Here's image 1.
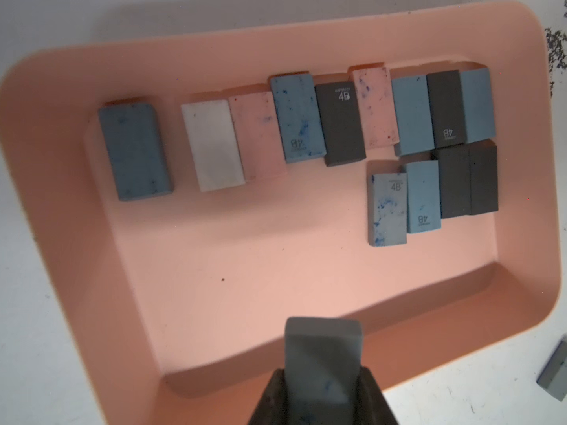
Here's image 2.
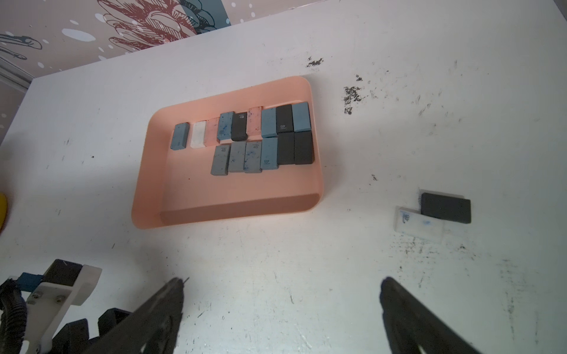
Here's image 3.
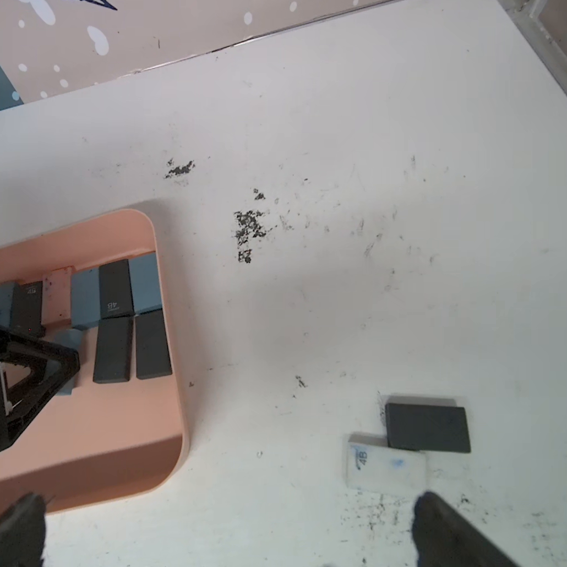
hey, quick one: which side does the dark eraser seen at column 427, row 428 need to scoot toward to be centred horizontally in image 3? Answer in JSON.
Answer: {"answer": "left"}
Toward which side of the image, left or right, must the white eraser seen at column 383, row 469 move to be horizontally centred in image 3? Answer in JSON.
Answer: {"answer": "left"}
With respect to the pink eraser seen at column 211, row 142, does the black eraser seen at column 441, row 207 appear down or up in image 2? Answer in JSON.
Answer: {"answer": "down"}
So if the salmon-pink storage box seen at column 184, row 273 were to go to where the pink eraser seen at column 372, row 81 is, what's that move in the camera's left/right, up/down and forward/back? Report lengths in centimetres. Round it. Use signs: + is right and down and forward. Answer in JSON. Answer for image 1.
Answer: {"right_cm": 11, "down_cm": -11, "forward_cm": 1}
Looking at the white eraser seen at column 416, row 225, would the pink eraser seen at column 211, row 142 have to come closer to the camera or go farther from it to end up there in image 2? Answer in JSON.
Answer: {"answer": "closer"}
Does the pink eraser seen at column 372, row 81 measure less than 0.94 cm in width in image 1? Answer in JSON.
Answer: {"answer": false}
